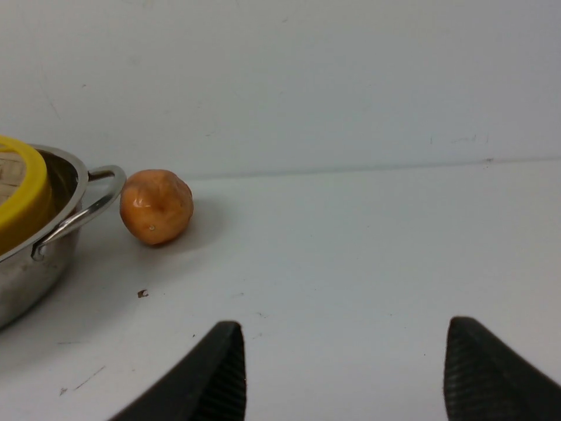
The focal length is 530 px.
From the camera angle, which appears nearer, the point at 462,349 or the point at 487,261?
the point at 462,349

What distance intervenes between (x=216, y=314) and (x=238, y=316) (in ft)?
0.055

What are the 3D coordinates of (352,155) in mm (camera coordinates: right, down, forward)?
(82, -63, 599)

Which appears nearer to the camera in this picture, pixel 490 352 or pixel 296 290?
pixel 490 352

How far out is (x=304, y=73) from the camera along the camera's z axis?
21.76 inches

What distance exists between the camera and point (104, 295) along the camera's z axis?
43.5cm

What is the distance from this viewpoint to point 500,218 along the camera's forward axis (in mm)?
476

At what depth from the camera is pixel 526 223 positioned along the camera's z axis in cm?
46.4

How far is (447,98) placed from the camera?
1.825 feet

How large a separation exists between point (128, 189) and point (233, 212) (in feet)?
0.361

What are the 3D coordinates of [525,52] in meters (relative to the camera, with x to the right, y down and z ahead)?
(0.248, -0.161, 0.525)

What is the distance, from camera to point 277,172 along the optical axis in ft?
2.021

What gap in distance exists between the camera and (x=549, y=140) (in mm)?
572

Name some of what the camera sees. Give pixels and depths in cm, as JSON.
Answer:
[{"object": "pot", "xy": [6, 286], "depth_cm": 37.3}]

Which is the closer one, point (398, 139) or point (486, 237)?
point (486, 237)

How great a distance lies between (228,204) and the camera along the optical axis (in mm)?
550

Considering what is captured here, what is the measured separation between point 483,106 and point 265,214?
0.262 m

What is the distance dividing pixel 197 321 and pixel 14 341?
129 mm
